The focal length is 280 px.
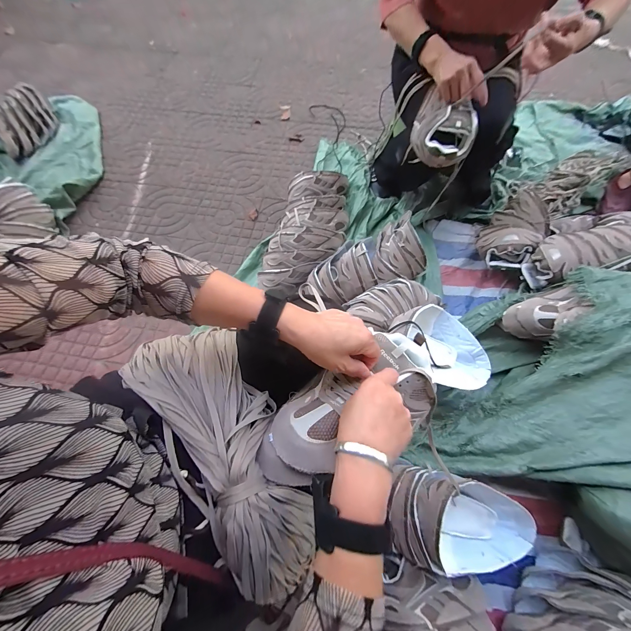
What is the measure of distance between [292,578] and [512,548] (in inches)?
21.43

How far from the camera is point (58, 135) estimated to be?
1291mm

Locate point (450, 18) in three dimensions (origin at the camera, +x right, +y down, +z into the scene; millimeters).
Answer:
(350, -769, 718)

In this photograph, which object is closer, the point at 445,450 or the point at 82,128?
the point at 445,450

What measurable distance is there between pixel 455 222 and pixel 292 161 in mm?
741

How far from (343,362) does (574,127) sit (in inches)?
67.95

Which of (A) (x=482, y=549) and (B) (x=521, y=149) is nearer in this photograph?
(A) (x=482, y=549)

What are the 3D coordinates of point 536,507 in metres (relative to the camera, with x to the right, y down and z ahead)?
(0.562, 0.490, 0.707)

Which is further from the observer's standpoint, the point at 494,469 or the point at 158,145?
the point at 158,145

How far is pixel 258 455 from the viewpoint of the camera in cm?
33.9

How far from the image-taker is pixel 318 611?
0.214m

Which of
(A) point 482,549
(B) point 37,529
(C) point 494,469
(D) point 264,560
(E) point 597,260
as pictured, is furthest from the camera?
(E) point 597,260

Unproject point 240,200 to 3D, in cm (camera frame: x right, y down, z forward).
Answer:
(-31.4, -47.9, 115.9)

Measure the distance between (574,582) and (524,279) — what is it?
2.438 ft

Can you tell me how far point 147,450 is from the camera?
0.289m

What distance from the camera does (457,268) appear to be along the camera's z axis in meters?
0.996

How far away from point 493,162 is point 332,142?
2.219ft

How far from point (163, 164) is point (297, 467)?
1.425 m

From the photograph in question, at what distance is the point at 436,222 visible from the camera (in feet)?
3.481

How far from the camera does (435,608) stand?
0.539 m

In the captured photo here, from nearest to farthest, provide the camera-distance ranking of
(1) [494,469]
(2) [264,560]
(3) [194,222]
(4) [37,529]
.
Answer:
(4) [37,529] → (2) [264,560] → (1) [494,469] → (3) [194,222]

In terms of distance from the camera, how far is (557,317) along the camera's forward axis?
2.229ft

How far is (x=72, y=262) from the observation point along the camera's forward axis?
23.2cm
